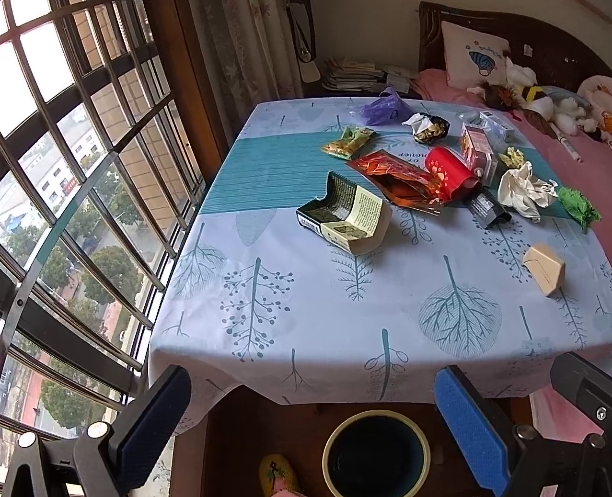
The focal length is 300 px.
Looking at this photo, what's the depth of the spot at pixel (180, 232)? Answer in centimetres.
Roughly 89 cm
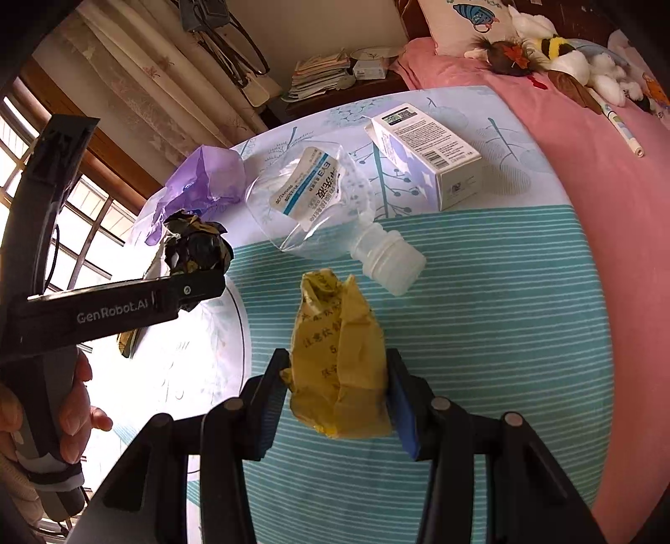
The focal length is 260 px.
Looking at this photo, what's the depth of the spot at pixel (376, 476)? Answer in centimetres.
Roughly 10 cm
